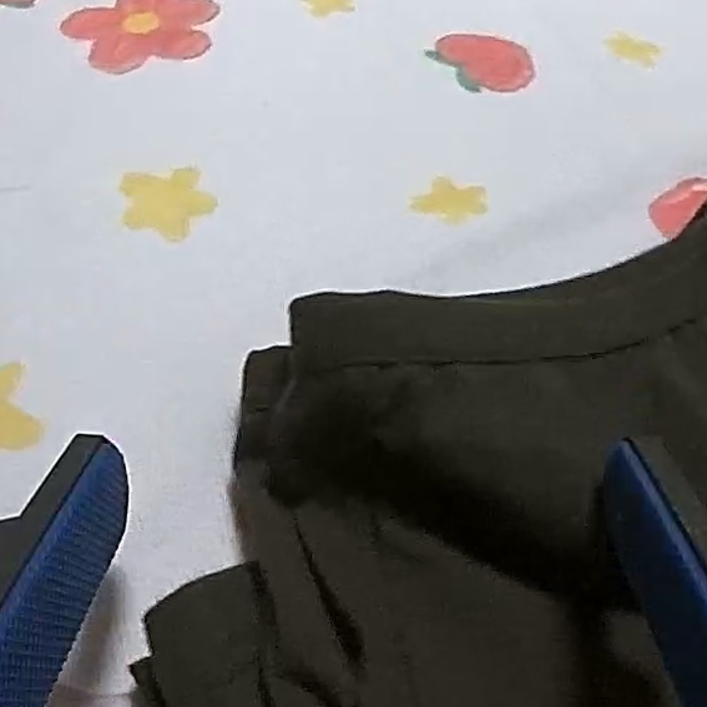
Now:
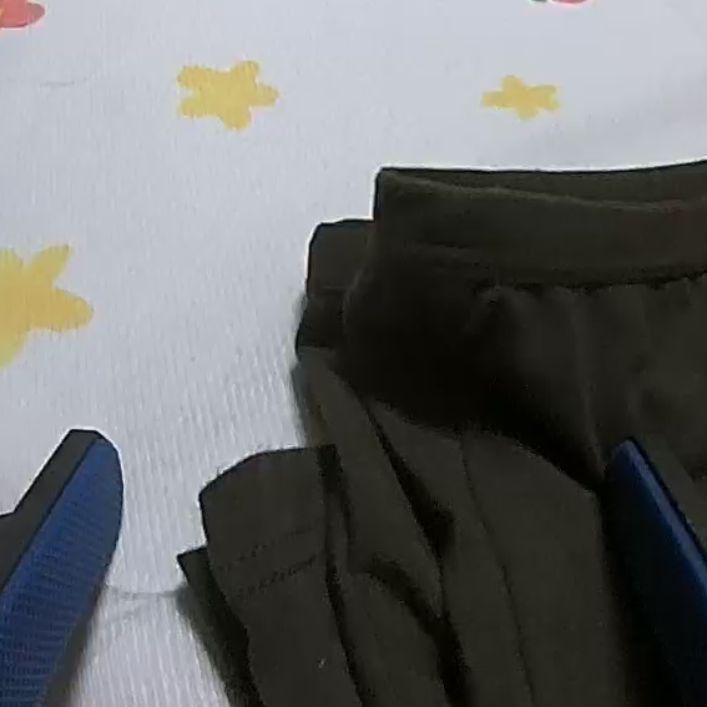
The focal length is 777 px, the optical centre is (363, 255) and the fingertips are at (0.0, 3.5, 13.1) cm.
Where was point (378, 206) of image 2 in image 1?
[303, 327]
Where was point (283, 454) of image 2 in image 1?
[216, 576]
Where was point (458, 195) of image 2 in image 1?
[380, 311]
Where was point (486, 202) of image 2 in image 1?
[409, 312]
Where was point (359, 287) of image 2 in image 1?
[287, 402]
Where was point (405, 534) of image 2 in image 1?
[322, 642]
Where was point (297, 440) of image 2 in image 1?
[231, 555]
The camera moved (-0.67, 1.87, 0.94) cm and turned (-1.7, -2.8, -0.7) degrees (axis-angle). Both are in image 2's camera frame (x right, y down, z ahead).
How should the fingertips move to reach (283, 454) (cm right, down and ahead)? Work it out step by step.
Match in image 1: (216, 576)
Lens distortion: too large to triangulate
Depth by eye: about 11.2 cm
Right of the camera = (x - centre x) * depth / focal length = (283 - 363) * 11.2 / 777 = -1.2 cm
Down from the camera = (y - centre y) * depth / focal length = (454 - 255) * 11.2 / 777 = 2.9 cm
Offset = (right, down, depth) - fingertips = (-1.2, 2.9, 11.2) - (0.0, 3.5, 13.1) = (-1.2, -0.6, -1.9) cm
Would the fingertips close on that exact spot? yes
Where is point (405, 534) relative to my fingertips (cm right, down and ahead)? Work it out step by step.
Match in image 1: (322, 642)
Lens distortion: too large to triangulate
Depth by eye: about 10.2 cm
Right of the camera = (x - centre x) * depth / focal length = (405 - 363) * 10.2 / 777 = 0.6 cm
Down from the camera = (y - centre y) * depth / focal length = (534 - 255) * 10.2 / 777 = 3.7 cm
Offset = (right, down, depth) - fingertips = (0.6, 3.7, 10.2) - (0.0, 3.5, 13.1) = (0.6, 0.2, -2.9) cm
Would the fingertips close on that exact spot? maybe
